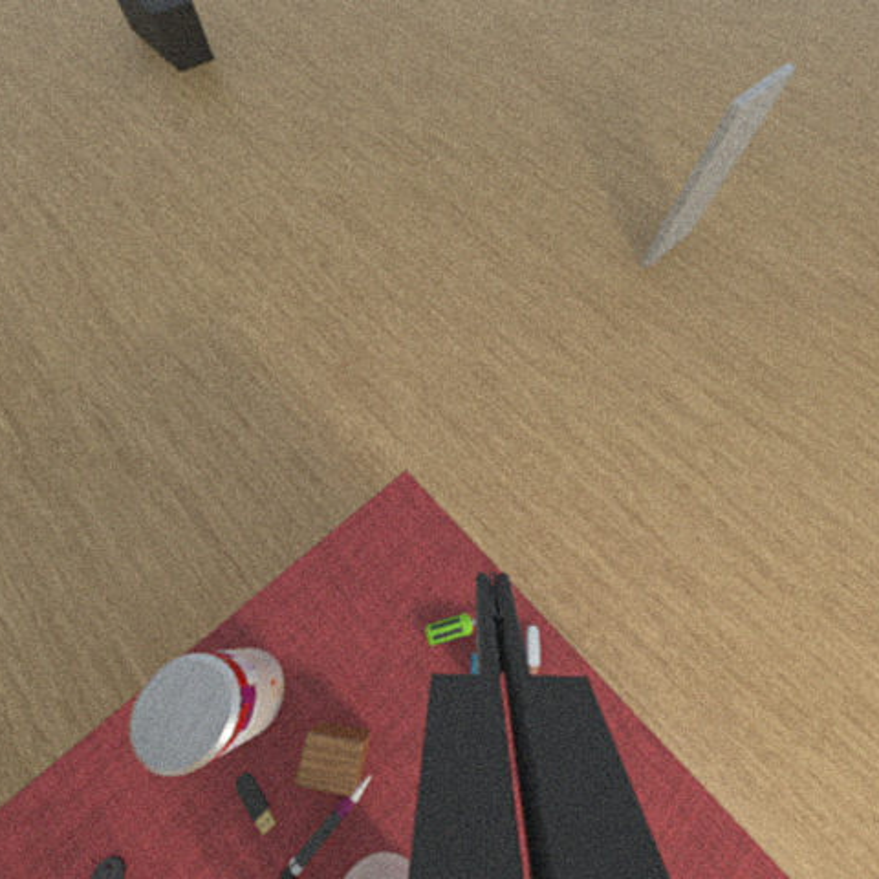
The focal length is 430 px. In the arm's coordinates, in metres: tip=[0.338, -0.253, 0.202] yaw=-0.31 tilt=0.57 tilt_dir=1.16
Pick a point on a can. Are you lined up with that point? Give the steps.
Can: pixel (204, 707)
Spot straight below the gripper: (454, 617)
Gap right in the image ≈ -0.179 m
Gap up in the image ≈ -0.063 m
Image right, in the arm's axes = (cos(yaw), sin(yaw)) = (cos(-0.31), sin(-0.31)) = (0.952, -0.305)
Image up, in the arm's axes = (-sin(yaw), cos(yaw)) = (0.305, 0.952)
Move = gap right × image right + gap up × image up = -0.179 × (0.952, -0.305) + (-0.063) × (0.305, 0.952) = (-0.190, -0.005) m
Goal = tip + move = (0.338, -0.253) + (-0.190, -0.005) = (0.148, -0.258) m
Length of the move = √((-0.190)² + (-0.005)²) = 0.190 m
Lined up (within 0.02 m)? 0.190 ≥ 0.02, so no
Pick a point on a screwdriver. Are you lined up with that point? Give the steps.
Screwdriver: pixel (449, 629)
Spot straight below the gripper: (454, 617)
Gap right in the image ≈ -0.005 m
Gap up in the image ≈ -0.010 m
Image right, in the arm's axes = (cos(yaw), sin(yaw)) = (cos(-0.31), sin(-0.31)) = (0.952, -0.305)
Image up, in the arm's axes = (-sin(yaw), cos(yaw)) = (0.305, 0.952)
Move = gap right × image right + gap up × image up = -0.005 × (0.952, -0.305) + (-0.010) × (0.305, 0.952) = (-0.008, -0.008) m
Goal = tip + move = (0.338, -0.253) + (-0.008, -0.008) = (0.330, -0.261) m
Length of the move = √((-0.008)² + (-0.008)²) = 0.011 m
Lined up (within 0.02 m)? 0.011 < 0.02, so yes
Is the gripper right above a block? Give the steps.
Block: pixel (334, 759)
Spot straight below the gripper: (454, 617)
Gap right in the image ≈ -0.096 m
Gap up in the image ≈ -0.106 m
Image right, in the arm's axes = (cos(yaw), sin(yaw)) = (cos(-0.31), sin(-0.31)) = (0.952, -0.305)
Image up, in the arm's axes = (-sin(yaw), cos(yaw)) = (0.305, 0.952)
Move = gap right × image right + gap up × image up = -0.096 × (0.952, -0.305) + (-0.106) × (0.305, 0.952) = (-0.124, -0.072) m
Goal = tip + move = (0.338, -0.253) + (-0.124, -0.072) = (0.214, -0.325) m
Length of the move = √((-0.124)² + (-0.072)²) = 0.143 m
Lined up (within 0.02 m)? 0.143 ≥ 0.02, so no
